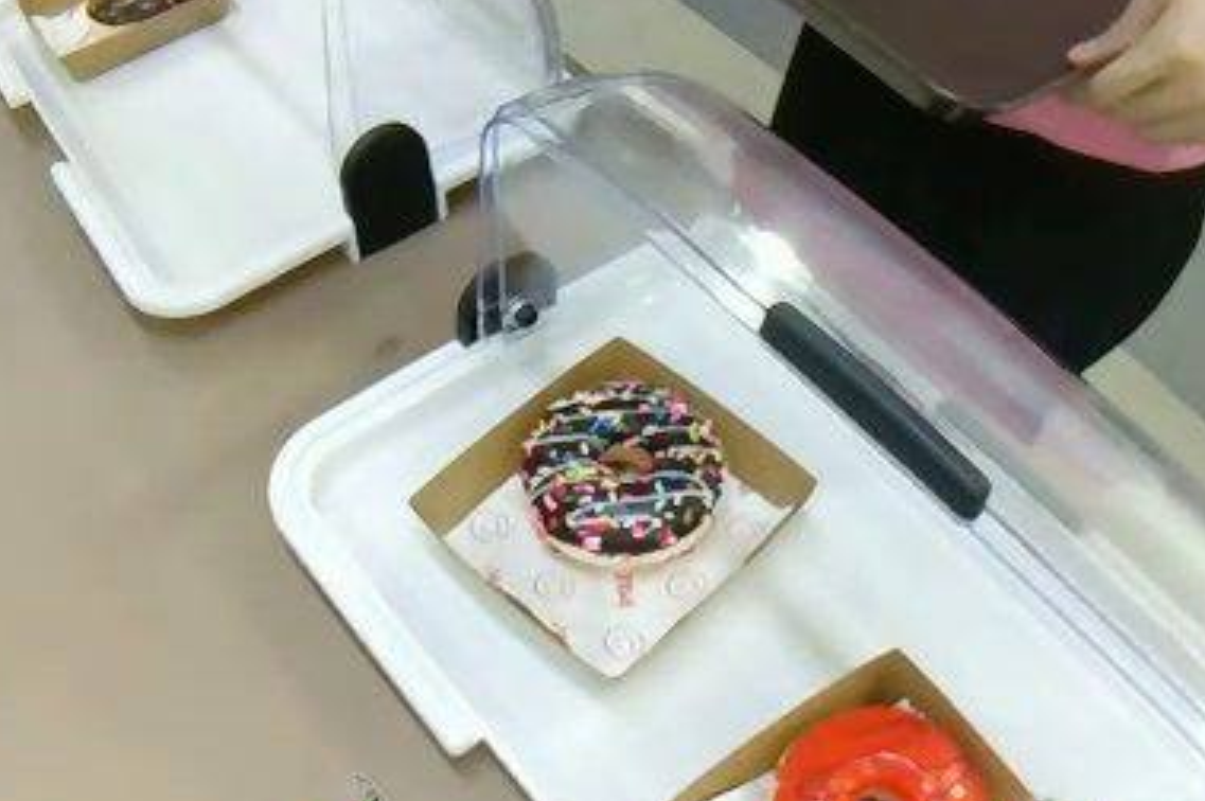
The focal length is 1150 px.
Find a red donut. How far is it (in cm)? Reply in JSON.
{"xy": [879, 761], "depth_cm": 45.2}
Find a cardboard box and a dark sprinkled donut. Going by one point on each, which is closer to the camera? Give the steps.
Cardboard box: at (116, 46), depth: about 69.7 cm
Dark sprinkled donut: at (624, 468), depth: about 51.9 cm
Depths: 51.9 < 69.7
Closer to the camera: dark sprinkled donut
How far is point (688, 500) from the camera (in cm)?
51.4
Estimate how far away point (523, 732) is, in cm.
48.2
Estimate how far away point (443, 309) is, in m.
0.62
